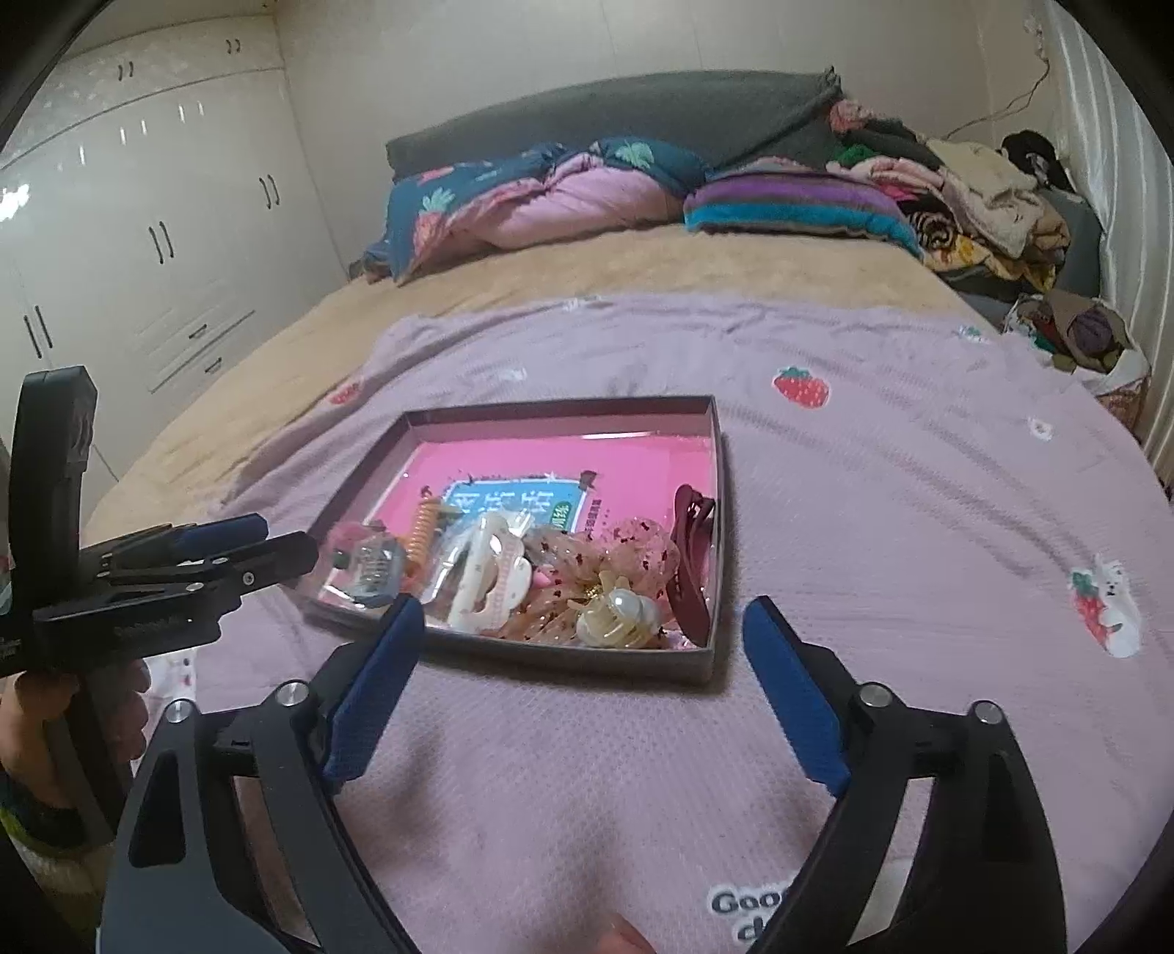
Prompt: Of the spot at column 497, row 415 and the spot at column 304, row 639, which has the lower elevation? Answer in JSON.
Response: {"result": "spot at column 304, row 639"}

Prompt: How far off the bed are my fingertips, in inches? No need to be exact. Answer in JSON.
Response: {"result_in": 5}

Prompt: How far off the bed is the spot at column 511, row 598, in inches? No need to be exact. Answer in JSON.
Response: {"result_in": 1}

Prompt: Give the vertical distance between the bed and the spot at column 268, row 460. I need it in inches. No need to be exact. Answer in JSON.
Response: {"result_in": 1}

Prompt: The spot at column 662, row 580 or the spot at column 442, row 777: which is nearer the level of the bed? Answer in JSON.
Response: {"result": "spot at column 442, row 777"}

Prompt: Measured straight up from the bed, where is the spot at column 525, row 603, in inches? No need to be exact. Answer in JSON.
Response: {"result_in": 1}

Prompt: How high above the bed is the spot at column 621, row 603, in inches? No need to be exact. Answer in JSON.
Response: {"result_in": 2}

